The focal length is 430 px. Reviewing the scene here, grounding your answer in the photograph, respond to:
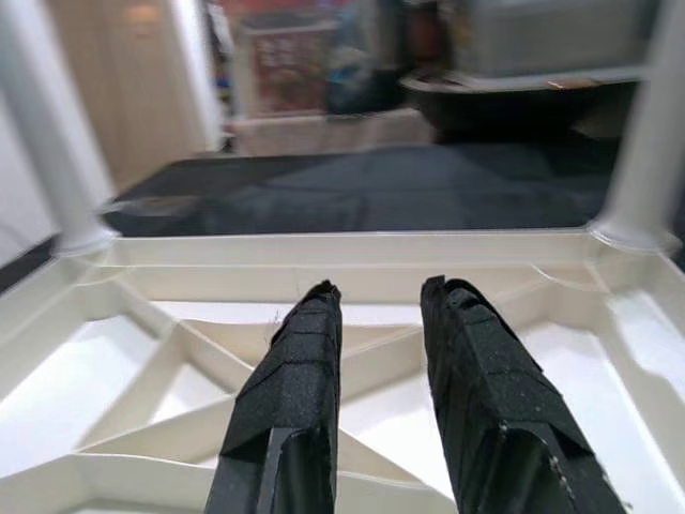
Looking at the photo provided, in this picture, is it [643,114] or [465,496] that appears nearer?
[465,496]

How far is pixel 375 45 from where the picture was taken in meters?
0.93

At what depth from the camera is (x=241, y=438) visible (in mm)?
62

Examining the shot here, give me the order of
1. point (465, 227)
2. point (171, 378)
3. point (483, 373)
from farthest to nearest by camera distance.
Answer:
point (465, 227) > point (171, 378) > point (483, 373)

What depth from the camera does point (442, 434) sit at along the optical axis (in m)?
0.08

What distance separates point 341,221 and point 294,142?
0.58 metres

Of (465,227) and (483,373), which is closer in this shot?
(483,373)

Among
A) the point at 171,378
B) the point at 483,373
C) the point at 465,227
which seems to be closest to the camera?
the point at 483,373

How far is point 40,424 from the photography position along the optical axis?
0.856 feet

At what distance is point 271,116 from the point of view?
102.9 cm

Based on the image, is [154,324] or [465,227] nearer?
[154,324]

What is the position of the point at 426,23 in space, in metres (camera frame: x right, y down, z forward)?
(0.182, -0.503, 0.943)

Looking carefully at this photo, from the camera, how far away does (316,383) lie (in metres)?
0.07

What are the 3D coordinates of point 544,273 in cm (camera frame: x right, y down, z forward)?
(13.4, 1.4, 28.7)

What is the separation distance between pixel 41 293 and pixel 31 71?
0.585 ft

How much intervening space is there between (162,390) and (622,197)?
1.079 feet

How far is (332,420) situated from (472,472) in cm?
2.4

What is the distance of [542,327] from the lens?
0.28 m

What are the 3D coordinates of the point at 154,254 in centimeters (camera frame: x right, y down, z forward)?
(-17.0, 0.2, 38.9)

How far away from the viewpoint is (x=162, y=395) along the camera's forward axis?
10.37 inches

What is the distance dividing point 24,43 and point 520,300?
0.42 metres

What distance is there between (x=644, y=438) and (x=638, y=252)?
134 mm

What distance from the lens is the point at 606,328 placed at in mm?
264
